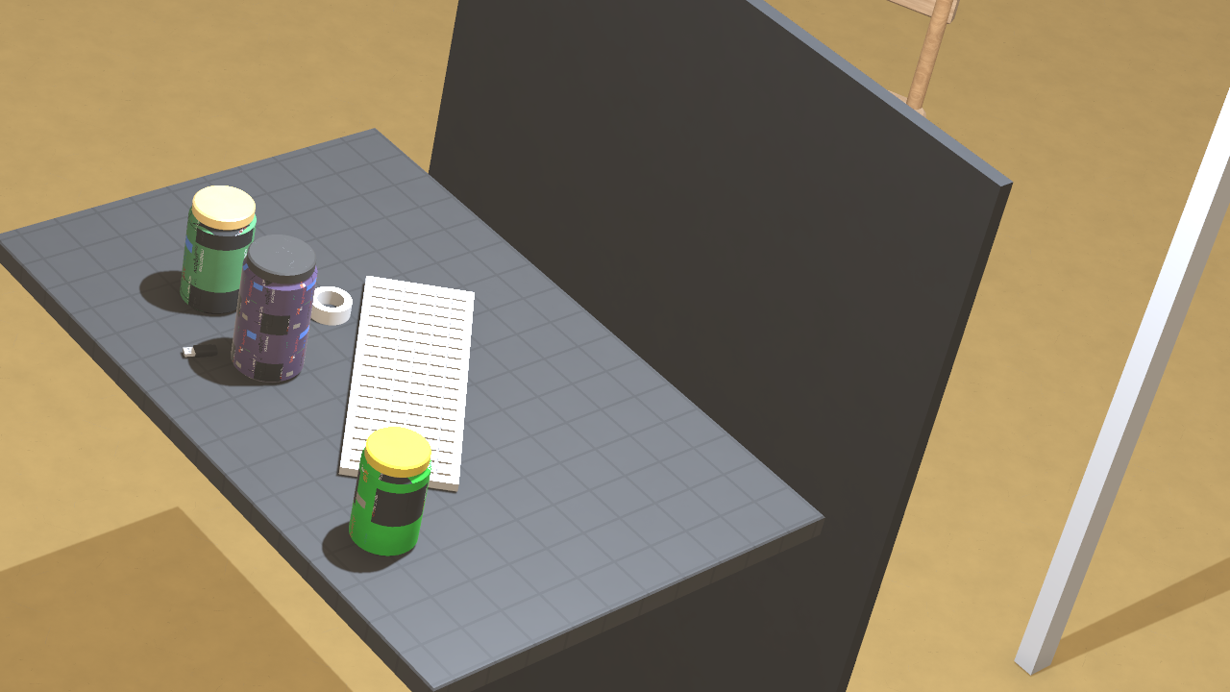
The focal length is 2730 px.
Q1. Along the viewing direction, how far away is the jar at pixel (274, 308)?
A1. 9.8 feet

Q2. What depth would a depth sensor at the camera report for the point at (212, 167)?
A2. 16.2 feet

Q3. How do the point at (376, 512) and the point at (342, 26) compare, which is closer to the camera?
A3. The point at (376, 512)

Q4. Measure the straight-line distance from the point at (21, 365) to the jar at pixel (274, 308).
A4. 4.9 feet

Q5. Looking at this photo, is the point at (21, 365) or the point at (265, 330) farther from where the picture was taken?
A5. The point at (21, 365)

Q6. i need the depth for the point at (282, 267)
A6. 9.8 feet

